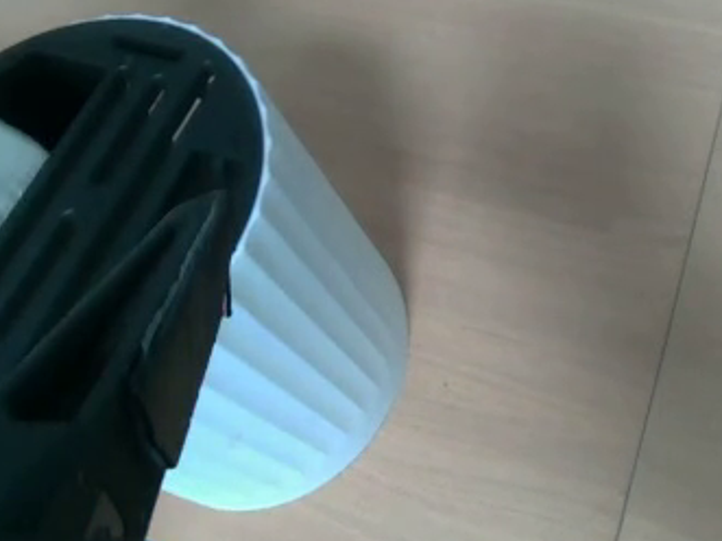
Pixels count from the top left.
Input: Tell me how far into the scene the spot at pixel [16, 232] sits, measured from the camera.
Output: The spot at pixel [16, 232] lies at roughly 0.249 meters from the camera.
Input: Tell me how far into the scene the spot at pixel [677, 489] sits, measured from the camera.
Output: The spot at pixel [677, 489] lies at roughly 0.363 meters from the camera.
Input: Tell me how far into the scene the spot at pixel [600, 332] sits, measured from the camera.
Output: The spot at pixel [600, 332] lies at roughly 0.406 meters from the camera.
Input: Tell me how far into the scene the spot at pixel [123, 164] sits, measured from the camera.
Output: The spot at pixel [123, 164] lies at roughly 0.253 meters from the camera.
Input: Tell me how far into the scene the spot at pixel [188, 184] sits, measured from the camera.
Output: The spot at pixel [188, 184] lies at roughly 0.251 meters from the camera.
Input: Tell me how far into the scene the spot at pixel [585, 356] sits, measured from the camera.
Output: The spot at pixel [585, 356] lies at roughly 0.403 meters from the camera.
